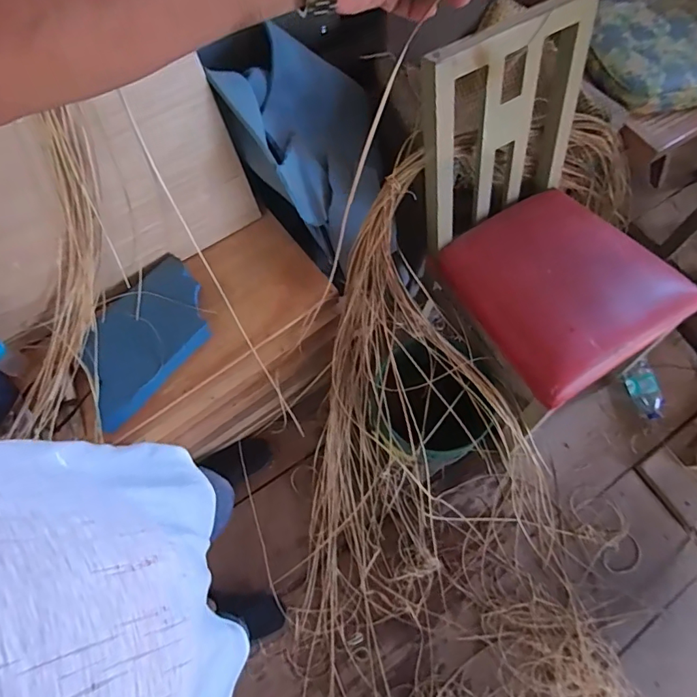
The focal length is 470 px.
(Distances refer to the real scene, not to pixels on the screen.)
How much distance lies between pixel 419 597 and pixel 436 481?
301mm

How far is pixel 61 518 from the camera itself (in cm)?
29.2

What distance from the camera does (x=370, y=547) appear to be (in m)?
1.25

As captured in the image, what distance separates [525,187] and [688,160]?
962mm

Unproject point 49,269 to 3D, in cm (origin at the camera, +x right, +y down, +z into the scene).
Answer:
(-64.5, -17.0, 101.7)

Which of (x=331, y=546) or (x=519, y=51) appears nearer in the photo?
(x=519, y=51)

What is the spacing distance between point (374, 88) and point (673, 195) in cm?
120.7

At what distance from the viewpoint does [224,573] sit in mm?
1266

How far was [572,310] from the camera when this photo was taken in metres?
1.02

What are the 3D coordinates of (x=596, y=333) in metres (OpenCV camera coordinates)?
(0.530, -0.031, 1.008)

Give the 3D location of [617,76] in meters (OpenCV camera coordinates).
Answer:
(0.716, -0.725, 1.255)

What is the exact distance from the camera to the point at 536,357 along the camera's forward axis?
3.292ft

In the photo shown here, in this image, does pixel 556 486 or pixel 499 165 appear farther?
pixel 556 486

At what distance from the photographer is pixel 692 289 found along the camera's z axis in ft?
3.62

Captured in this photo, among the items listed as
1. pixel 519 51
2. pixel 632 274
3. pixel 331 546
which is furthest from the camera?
pixel 331 546

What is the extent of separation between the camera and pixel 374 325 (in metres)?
1.12

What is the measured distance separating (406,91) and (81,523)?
129.6cm

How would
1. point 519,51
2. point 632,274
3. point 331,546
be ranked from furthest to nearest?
point 331,546, point 632,274, point 519,51

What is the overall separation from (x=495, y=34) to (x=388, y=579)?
1.24m

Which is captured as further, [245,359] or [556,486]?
[556,486]

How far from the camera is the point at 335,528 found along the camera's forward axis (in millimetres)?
1240

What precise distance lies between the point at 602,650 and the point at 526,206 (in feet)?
3.66

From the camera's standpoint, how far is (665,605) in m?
1.22
